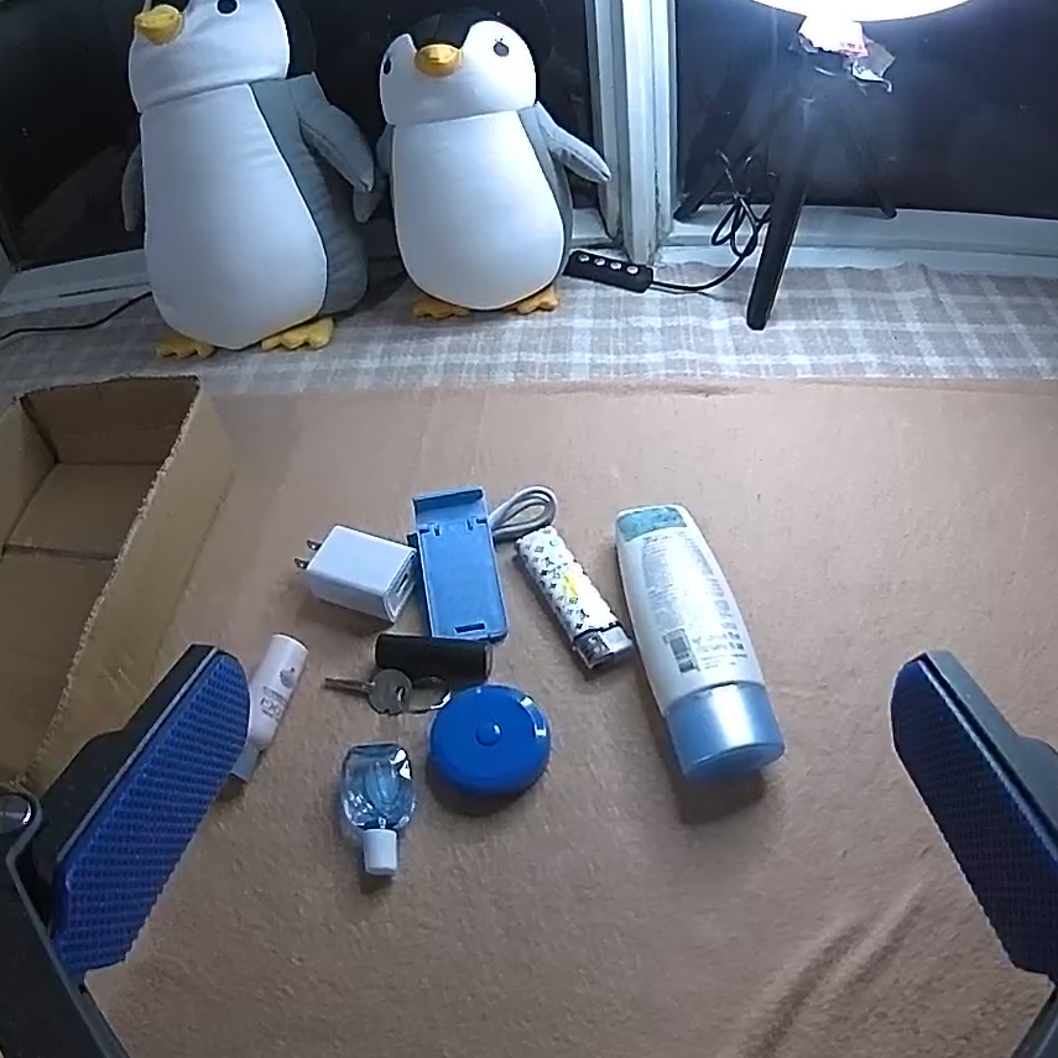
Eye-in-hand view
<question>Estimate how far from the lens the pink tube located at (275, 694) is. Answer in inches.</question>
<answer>12 in</answer>
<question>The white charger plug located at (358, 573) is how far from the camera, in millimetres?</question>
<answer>347 mm</answer>
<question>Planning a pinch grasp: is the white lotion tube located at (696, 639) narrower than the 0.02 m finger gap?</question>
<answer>no</answer>
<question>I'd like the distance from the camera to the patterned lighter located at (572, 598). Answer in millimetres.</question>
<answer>344 mm</answer>
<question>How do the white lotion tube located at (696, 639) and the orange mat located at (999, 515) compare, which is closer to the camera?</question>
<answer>the white lotion tube</answer>
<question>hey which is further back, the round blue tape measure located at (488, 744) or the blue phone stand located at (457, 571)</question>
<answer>the blue phone stand</answer>
